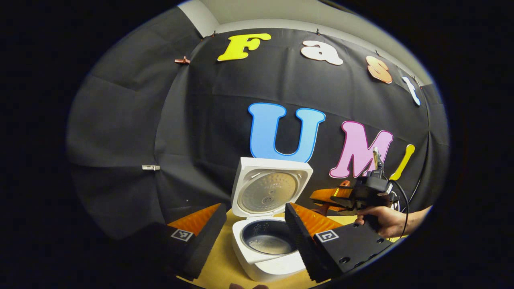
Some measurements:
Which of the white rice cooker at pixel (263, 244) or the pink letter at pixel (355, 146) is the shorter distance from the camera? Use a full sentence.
Out of the white rice cooker at pixel (263, 244) and the pink letter at pixel (355, 146), closest to the camera is the white rice cooker.

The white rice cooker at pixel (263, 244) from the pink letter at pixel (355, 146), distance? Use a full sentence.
As the crow flies, the white rice cooker at pixel (263, 244) to the pink letter at pixel (355, 146) is 0.619 m.

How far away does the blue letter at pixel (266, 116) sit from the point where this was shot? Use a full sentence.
In camera coordinates, the blue letter at pixel (266, 116) has a depth of 0.544 m.

